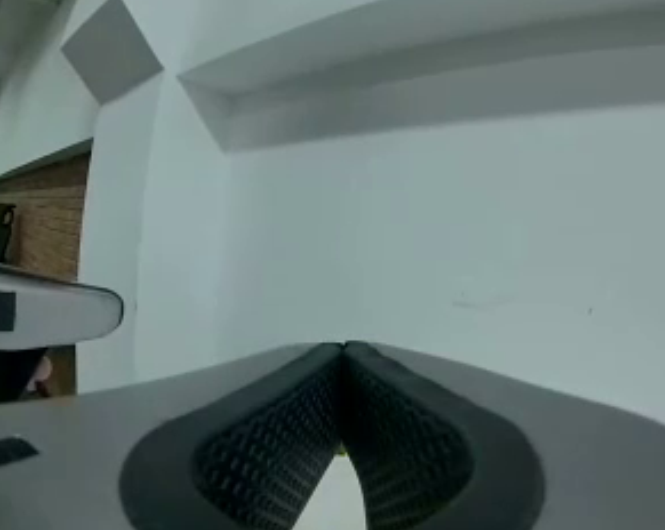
the spot at pixel 545,236-the spot at pixel 215,179 closer to camera = The spot at pixel 545,236
nearest pick (the spot at pixel 270,316, the spot at pixel 275,394) = The spot at pixel 275,394
the spot at pixel 570,21 distance from lens = 388 millimetres
the spot at pixel 570,21–the spot at pixel 275,394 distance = 638 millimetres
the spot at pixel 215,179 to the spot at pixel 270,316 straight line = 359 millimetres
the spot at pixel 229,220 range from camera = 805 millimetres
depth at the spot at pixel 108,193 = 792 millimetres
